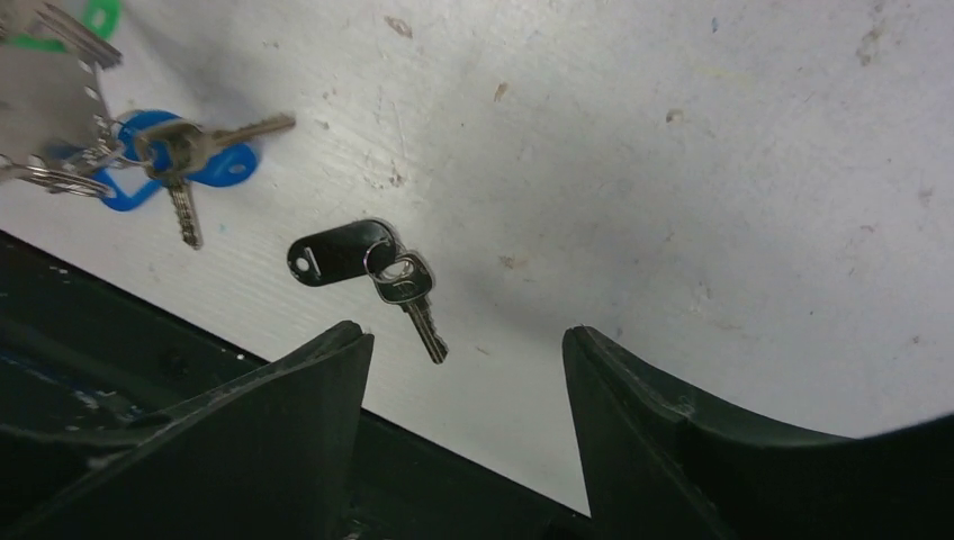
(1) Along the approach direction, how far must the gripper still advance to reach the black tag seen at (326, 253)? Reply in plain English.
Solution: Depth-wise, along the approach, the black tag seen at (326, 253) lies in front of the fingers by 5.4 cm.
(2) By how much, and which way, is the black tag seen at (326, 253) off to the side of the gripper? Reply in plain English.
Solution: Compared with the fingertips, the black tag seen at (326, 253) sits off to the side by 5.8 cm to the left.
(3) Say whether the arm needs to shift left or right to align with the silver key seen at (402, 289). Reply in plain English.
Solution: From the hand's current position, the silver key seen at (402, 289) is to the left.
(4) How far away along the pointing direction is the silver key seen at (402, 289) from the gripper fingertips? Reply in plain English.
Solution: Projected onto the approach axis, the distance from the fingertips to the silver key seen at (402, 289) comes to 4.4 cm.
